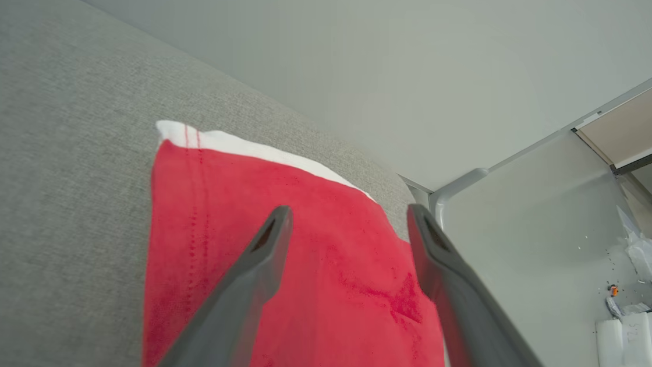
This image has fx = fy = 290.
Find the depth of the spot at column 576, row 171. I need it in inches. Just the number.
77.8
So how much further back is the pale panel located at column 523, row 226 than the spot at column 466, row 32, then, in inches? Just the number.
30.2
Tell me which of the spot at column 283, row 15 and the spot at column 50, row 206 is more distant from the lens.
spot at column 283, row 15
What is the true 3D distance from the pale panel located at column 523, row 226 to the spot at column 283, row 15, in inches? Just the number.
51.1
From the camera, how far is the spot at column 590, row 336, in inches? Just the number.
44.0
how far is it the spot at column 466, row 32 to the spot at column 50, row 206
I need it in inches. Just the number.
21.9
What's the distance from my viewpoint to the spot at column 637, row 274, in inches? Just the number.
68.0
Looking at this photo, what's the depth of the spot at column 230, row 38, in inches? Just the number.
21.2
